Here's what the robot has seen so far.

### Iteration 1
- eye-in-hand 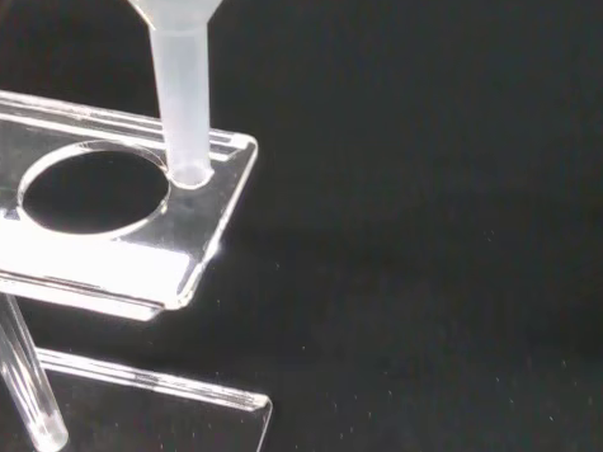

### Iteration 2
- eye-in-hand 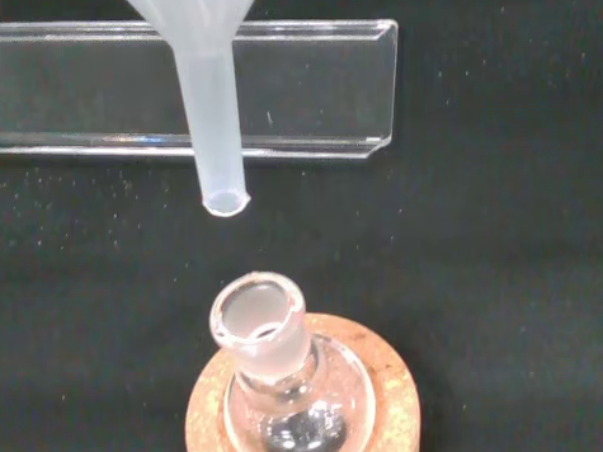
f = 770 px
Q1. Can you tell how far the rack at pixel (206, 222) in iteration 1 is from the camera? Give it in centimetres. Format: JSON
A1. {"estimate_cm": 24}

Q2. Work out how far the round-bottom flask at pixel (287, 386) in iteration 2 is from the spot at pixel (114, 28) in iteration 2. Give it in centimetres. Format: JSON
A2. {"estimate_cm": 29}

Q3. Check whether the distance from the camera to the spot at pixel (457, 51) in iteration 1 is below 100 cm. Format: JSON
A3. {"estimate": true}

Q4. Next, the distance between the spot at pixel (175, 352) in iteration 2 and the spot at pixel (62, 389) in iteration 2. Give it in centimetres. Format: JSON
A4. {"estimate_cm": 4}

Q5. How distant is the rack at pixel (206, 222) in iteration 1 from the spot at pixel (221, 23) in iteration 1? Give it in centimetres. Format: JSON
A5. {"estimate_cm": 46}

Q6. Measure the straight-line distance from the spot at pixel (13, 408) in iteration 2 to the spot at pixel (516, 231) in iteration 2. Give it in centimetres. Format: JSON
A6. {"estimate_cm": 22}

